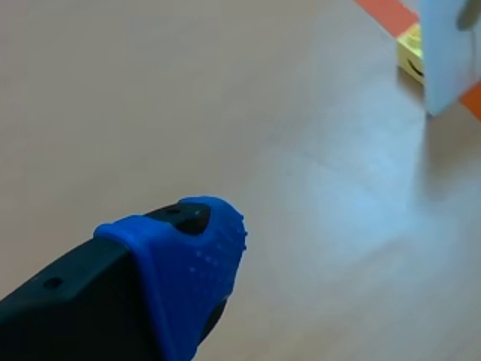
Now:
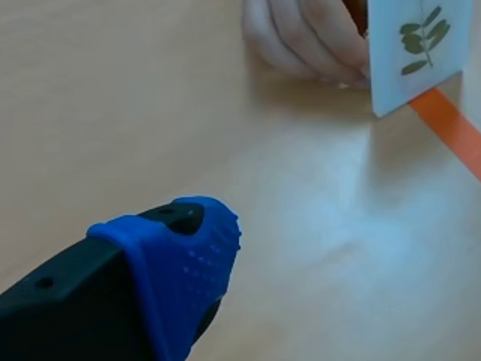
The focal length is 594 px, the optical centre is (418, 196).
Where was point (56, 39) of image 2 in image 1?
[78, 38]
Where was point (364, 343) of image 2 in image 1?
[419, 348]
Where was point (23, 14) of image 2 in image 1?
[42, 13]
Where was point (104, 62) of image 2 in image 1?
[129, 60]
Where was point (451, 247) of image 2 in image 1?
out of view
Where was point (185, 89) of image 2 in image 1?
[215, 85]
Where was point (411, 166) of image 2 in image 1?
[456, 156]
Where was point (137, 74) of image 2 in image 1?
[164, 71]
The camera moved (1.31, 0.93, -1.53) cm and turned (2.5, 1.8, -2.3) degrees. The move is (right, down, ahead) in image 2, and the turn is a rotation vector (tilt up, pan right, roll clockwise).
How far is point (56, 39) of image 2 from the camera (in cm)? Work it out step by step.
Match in image 1: (78, 38)
Lens distortion: too large to triangulate
Estimated depth ≈ 32.2 cm
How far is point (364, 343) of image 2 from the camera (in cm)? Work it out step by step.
Match in image 1: (419, 348)
Lens distortion: small
Corrected for the turn = (419, 348) rotated by (-2.5, -1.8, 2.3) degrees = (394, 376)
Shift in y = 376 − 343 = 33 px
Pixels from centre = 376 − 196 = 180 px
Depth = (focal length × move down − pixels from centre × move ahead) ÷ shift = (594 × 0.93 − 180 × (-1.53)) ÷ 33 = (552.42 − (-275.4)) ÷ 33 = 827.82 ÷ 33 = 25.1 cm
